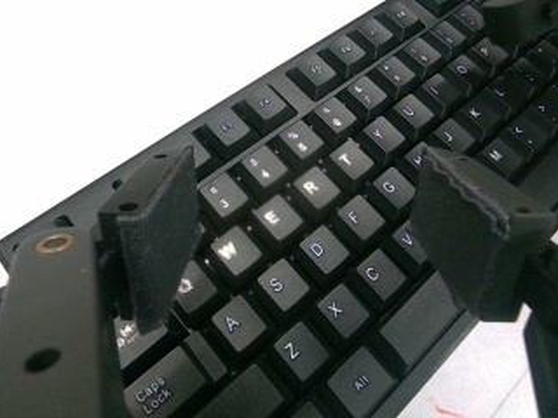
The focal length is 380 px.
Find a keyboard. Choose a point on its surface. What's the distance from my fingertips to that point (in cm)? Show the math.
Where the fingertips would meet: at (297, 192), depth ≈ 10.8 cm
Keyboard: at (318, 326), depth ≈ 12.4 cm
Ahead = object depth - fingertip depth = 12.4 - 10.8 = 1.6 cm
Right of the fingertips ≈ 0.8 cm
Down from the fingertips ≈ 4.3 cm
Straight-line distance = √(ahead² + right² + down²) = √(1.6² + 0.8² + 4.3²) = 4.7 cm
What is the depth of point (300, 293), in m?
0.125
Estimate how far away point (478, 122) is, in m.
0.159
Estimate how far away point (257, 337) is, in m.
0.118
